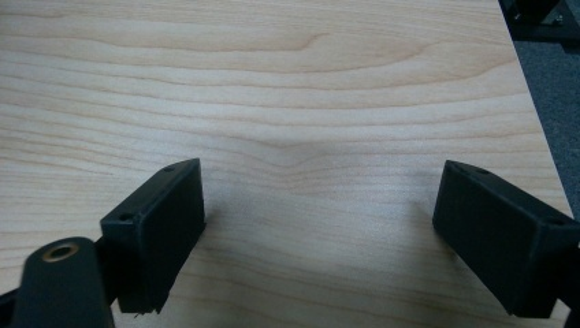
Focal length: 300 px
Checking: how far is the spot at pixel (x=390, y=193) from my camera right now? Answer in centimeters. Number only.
10.5
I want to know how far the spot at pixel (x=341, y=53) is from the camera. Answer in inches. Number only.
5.4
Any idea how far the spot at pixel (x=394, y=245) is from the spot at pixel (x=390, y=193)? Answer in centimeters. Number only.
1.8
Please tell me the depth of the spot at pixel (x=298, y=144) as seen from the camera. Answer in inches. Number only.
4.5
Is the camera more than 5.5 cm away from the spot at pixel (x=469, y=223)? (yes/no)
Yes
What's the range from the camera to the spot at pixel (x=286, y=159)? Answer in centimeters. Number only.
11.2
